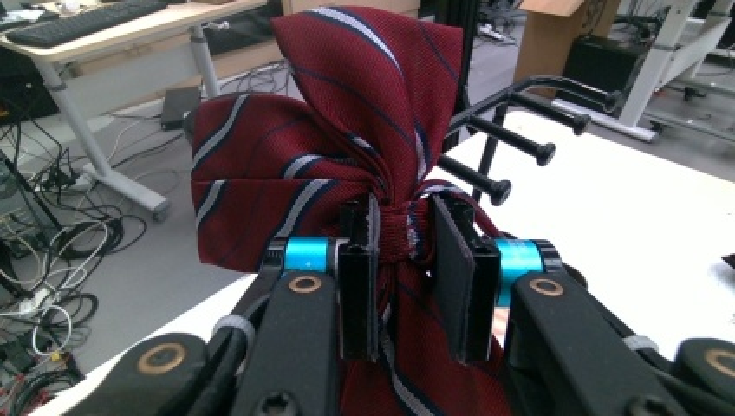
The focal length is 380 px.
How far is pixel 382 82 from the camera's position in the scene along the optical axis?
8.9 centimetres

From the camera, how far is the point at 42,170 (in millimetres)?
1557

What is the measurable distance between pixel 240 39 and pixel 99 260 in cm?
168.0

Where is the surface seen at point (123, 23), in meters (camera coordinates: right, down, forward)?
(-0.715, -0.542, 1.094)

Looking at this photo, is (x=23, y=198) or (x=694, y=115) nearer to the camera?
(x=23, y=198)

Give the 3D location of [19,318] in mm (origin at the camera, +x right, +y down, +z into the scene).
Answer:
(-981, 310, 1055)

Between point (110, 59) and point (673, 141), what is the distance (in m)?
2.427

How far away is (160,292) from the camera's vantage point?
1.167 meters

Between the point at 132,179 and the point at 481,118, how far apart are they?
177.4cm

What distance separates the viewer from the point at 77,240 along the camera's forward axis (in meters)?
1.317

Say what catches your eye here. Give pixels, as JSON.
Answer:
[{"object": "red bow tie", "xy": [347, 130]}]

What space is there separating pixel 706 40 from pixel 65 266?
2889 mm

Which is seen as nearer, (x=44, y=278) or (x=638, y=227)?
(x=638, y=227)

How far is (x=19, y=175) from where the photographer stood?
1173 mm

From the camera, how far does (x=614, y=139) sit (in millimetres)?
1757

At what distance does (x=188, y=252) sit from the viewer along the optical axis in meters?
1.294

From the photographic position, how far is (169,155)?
1761mm

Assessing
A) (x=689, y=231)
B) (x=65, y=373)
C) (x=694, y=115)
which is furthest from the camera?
(x=694, y=115)
